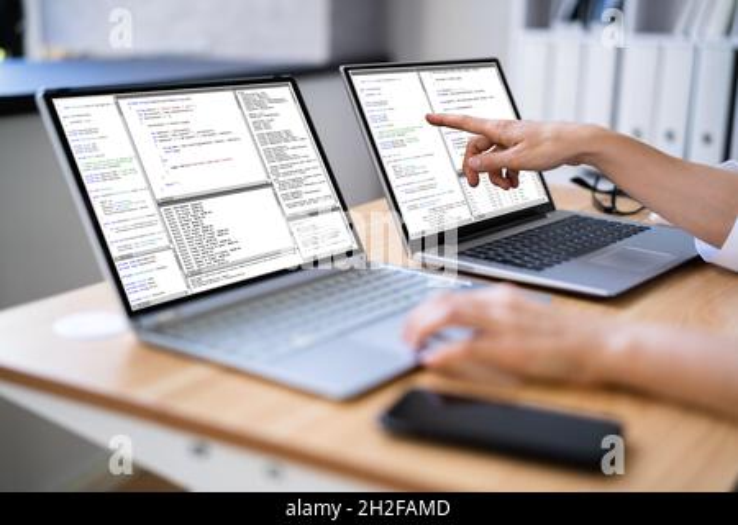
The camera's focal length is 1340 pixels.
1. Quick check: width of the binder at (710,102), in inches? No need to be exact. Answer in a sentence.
The binder at (710,102) is roughly 3 in across.
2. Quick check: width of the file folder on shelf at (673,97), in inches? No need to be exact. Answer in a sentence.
The file folder on shelf at (673,97) is roughly 3 in across.
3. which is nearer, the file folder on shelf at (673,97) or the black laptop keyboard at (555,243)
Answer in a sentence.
Between the file folder on shelf at (673,97) and the black laptop keyboard at (555,243), the one that comes first in depth is the black laptop keyboard.
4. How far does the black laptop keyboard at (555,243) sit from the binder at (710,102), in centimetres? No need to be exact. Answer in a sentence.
The real-world distance between the binder at (710,102) and the black laptop keyboard at (555,243) is approximately 124 cm.
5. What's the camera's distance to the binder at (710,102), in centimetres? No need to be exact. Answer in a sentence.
From where the picture was taken, the binder at (710,102) is about 281 cm away.
